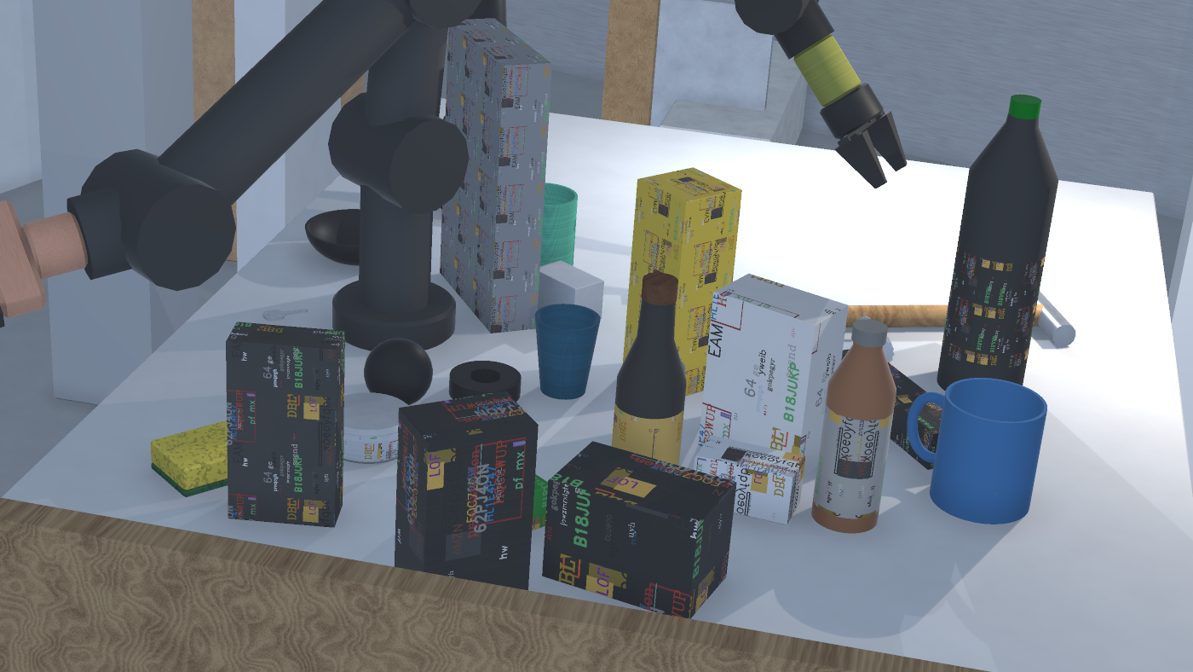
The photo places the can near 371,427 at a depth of 1.77 meters.
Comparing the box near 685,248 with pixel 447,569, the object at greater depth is the box near 685,248.
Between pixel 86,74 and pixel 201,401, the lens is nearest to pixel 201,401.
